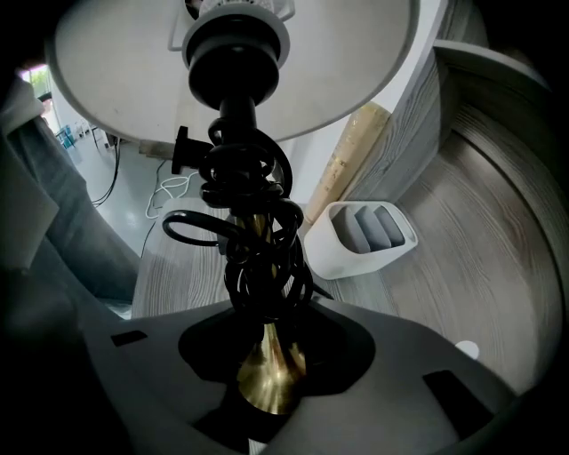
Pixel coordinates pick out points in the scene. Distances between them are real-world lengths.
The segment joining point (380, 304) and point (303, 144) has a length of 788 mm.
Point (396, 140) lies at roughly 124 mm from the camera.
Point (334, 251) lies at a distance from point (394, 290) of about 196 mm.
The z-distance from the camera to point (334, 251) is 167 mm.
